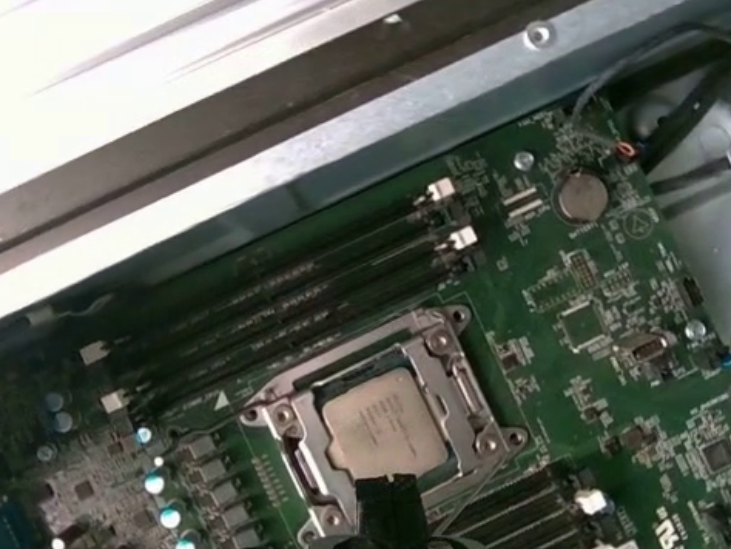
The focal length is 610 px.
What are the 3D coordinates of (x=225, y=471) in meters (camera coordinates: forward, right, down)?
(0.242, -0.055, 0.078)

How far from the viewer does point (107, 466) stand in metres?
0.246

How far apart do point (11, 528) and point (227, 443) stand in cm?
9.2

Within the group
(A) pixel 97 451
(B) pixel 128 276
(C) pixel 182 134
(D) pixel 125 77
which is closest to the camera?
(C) pixel 182 134

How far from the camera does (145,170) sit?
0.322 ft

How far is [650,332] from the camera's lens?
0.255m

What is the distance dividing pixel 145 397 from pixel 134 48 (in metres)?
0.152

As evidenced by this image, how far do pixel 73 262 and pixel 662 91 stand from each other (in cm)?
26.2

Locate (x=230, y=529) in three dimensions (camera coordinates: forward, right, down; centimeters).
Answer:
(24.4, -5.4, 10.2)

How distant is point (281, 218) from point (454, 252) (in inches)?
2.81

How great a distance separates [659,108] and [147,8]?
0.761ft

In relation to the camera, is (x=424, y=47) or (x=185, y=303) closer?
(x=424, y=47)

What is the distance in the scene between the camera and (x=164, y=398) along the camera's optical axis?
24.6cm

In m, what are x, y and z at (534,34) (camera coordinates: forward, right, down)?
(0.103, 0.028, -0.040)

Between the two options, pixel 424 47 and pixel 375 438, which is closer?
pixel 424 47

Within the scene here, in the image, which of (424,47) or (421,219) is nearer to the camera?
(424,47)

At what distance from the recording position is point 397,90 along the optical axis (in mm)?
101

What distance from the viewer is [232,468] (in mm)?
248

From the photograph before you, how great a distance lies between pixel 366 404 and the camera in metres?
0.243

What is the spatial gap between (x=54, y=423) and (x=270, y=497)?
0.091m

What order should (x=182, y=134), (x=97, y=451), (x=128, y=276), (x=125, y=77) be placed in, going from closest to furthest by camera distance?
(x=182, y=134), (x=128, y=276), (x=97, y=451), (x=125, y=77)

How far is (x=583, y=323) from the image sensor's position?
256mm

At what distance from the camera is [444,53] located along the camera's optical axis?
0.102m
